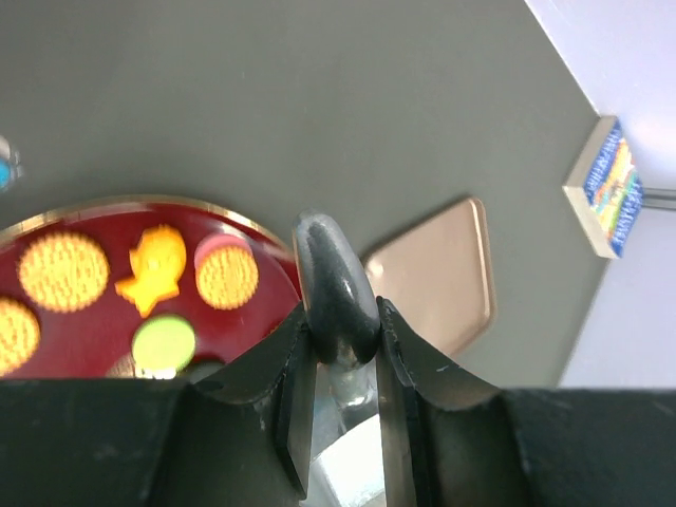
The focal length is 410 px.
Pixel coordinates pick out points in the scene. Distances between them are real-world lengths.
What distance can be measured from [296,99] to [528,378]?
0.575 meters

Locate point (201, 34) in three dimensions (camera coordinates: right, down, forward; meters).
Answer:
(-0.099, -0.154, 0.286)

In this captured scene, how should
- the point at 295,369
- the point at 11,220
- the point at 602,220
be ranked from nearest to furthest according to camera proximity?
1. the point at 295,369
2. the point at 11,220
3. the point at 602,220

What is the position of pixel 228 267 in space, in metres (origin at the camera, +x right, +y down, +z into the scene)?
(-0.086, 0.010, 0.311)

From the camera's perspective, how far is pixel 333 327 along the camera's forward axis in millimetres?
111

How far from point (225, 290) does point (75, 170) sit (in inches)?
4.99

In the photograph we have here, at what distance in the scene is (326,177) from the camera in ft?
1.210

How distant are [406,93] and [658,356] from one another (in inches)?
24.56

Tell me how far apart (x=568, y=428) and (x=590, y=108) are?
694mm

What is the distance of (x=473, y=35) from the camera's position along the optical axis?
17.00 inches

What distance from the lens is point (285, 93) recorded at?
330 millimetres

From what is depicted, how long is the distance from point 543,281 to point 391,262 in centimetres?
31.8

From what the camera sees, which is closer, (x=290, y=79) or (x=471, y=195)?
(x=290, y=79)

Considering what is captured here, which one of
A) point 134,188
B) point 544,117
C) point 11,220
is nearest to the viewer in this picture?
point 11,220

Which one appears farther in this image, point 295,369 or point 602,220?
point 602,220

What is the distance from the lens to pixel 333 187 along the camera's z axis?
375mm

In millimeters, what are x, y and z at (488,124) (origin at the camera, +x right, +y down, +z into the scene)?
(168, -150, 475)

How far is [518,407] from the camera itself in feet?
0.111

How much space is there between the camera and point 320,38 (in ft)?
1.103

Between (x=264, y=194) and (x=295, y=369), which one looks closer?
(x=295, y=369)

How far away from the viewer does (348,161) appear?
1.238ft

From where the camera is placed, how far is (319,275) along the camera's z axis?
109 mm
